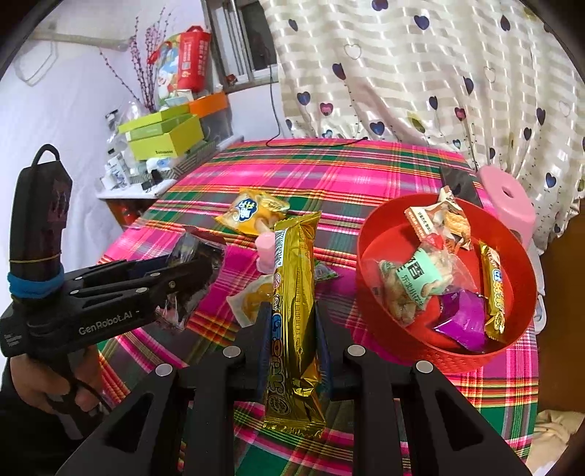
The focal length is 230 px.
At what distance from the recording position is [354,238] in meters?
0.293

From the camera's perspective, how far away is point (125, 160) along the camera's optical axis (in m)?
0.666

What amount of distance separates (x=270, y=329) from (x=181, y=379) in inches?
1.81

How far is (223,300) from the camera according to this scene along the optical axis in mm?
254

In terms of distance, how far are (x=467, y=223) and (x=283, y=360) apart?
240 millimetres

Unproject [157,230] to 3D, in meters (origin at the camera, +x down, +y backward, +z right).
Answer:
(-0.039, -0.399, -0.273)

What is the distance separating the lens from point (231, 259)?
301mm

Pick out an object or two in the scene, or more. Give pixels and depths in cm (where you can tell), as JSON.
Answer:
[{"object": "yellow snack bag", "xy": [252, 214], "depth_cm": 29.3}, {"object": "green packet", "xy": [324, 273], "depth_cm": 22.9}, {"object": "black cable", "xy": [318, 146]}, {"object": "red bowl", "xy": [448, 352]}, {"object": "pink packet", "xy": [266, 249], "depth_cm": 25.1}, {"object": "table", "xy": [366, 172], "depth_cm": 42.5}]

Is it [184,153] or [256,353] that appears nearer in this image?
[256,353]

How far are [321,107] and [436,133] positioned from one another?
0.382m

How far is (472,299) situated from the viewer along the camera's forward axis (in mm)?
152

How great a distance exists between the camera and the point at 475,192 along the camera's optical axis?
31.4cm

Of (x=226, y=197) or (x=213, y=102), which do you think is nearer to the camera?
(x=226, y=197)

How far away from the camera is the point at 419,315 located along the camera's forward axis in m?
0.187

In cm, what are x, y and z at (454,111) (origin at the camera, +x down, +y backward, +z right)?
(-43.4, -46.8, 51.2)

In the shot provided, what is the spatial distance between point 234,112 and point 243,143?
0.797ft

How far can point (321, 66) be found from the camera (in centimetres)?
54.8

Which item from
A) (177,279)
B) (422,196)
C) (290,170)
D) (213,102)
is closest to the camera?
(177,279)
